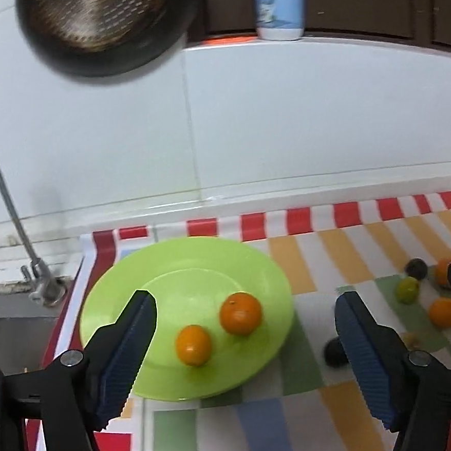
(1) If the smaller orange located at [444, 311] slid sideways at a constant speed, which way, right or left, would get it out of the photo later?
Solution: left
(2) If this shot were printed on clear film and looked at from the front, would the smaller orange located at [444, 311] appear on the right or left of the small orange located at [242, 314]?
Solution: right
